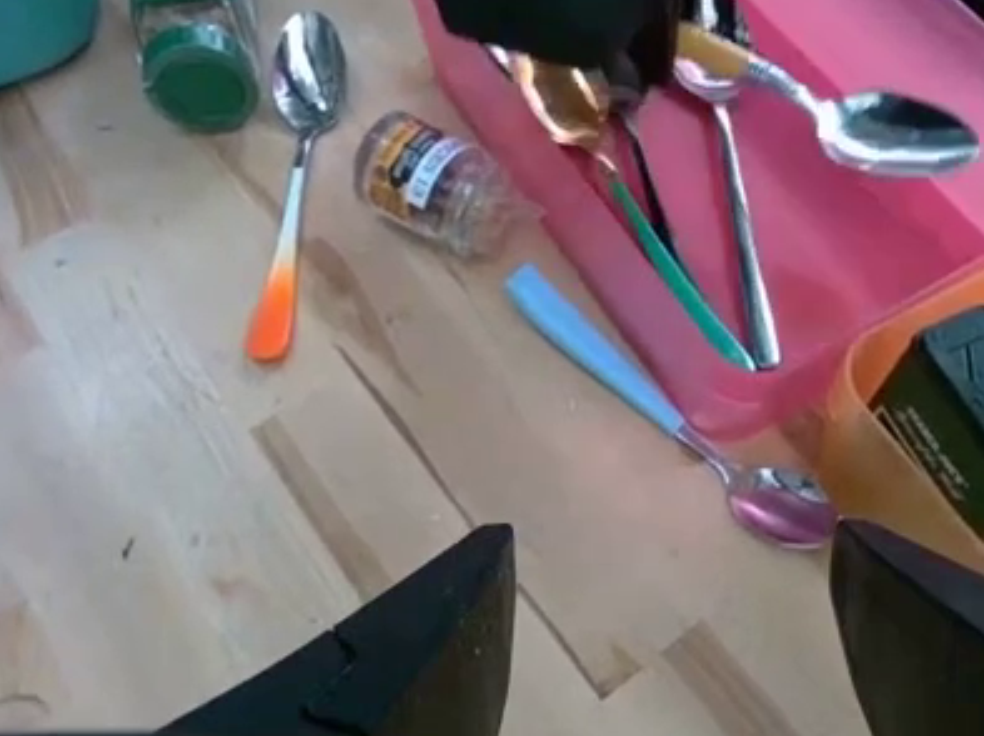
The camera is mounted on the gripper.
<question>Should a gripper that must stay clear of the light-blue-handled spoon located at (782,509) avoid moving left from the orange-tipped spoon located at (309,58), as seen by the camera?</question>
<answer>no</answer>
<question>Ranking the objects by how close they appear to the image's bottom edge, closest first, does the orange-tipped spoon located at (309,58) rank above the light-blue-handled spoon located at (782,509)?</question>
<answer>no</answer>
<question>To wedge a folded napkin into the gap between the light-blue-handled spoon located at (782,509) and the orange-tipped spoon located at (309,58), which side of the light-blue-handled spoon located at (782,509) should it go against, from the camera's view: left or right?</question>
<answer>left</answer>
